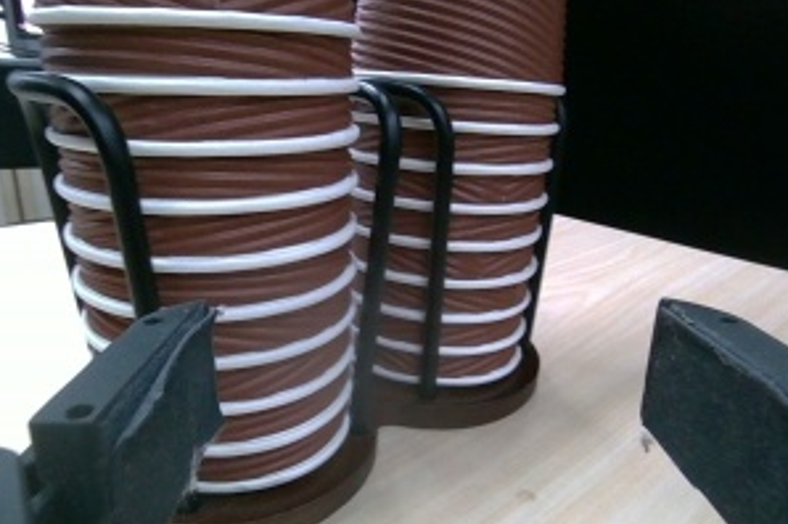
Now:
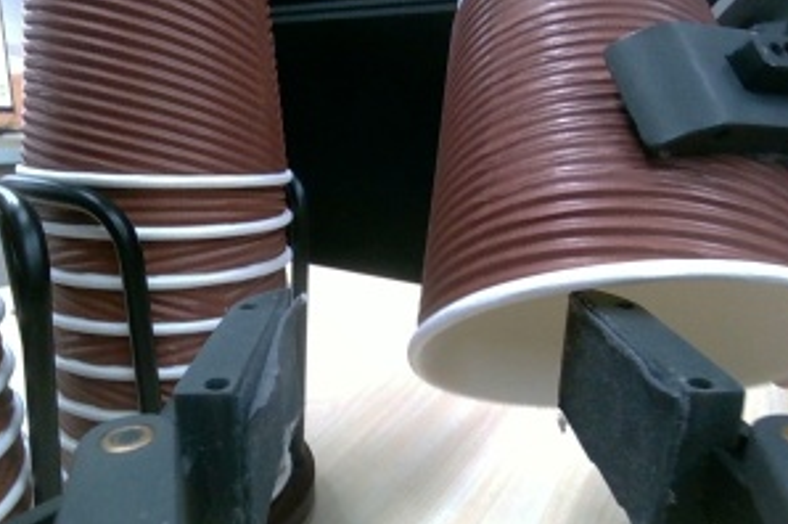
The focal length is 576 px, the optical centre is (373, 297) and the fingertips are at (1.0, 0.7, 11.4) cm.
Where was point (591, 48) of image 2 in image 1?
out of view
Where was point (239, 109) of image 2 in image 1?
[534, 21]
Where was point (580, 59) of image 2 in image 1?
out of view
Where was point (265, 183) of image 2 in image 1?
[548, 91]
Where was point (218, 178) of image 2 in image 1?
[513, 83]
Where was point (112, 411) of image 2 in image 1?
[402, 272]
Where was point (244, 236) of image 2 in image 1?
[524, 136]
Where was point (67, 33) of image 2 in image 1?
out of view
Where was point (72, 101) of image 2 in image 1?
[404, 11]
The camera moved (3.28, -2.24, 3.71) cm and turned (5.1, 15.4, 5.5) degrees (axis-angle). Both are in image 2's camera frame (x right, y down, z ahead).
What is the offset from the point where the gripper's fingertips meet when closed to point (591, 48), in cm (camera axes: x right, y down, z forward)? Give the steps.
In image 1: out of view, so can't triangulate
Depth ≈ 13.2 cm
Right of the camera = (x - centre x) · depth / focal length = (591 - 373) · 13.2 / 576 = 5.0 cm
Down from the camera = (y - centre y) · depth / focal length = (48 - 297) · 13.2 / 576 = -5.7 cm
From the fingertips = (right, down, depth) - fingertips = (5.0, -5.7, 13.2) - (1.0, 0.7, 11.4) = (4.0, -6.4, 1.8) cm
Would closing now pinch that exact spot? no
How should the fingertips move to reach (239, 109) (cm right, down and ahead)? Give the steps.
In image 1: (534, 21)
Lens distortion: small
With the camera's turn undone = (534, 21) rotated by (-5.1, -15.4, -5.5) degrees = (350, 83)
Disparity in x = 350 - 239 = 111 px
Pixels from centre = 350 - 373 = -23 px
Depth = (focal length · move right - pixels from centre · move ahead) / disparity = (576 · 3.28 - (-23) · 3.71) / 111 = (1889.28 - (-85.33)) / 111 = 1974.61 / 111 = 17.8 cm
Right of the camera = (x - centre x) · depth / focal length = (239 - 373) · 17.8 / 576 = -4.1 cm
Down from the camera = (y - centre y) · depth / focal length = (109 - 297) · 17.8 / 576 = -5.8 cm
From the fingertips = (right, down, depth) - fingertips = (-4.1, -5.8, 17.8) - (1.0, 0.7, 11.4) = (-5.1, -6.5, 6.4) cm
Would closing now pinch that exact spot? no
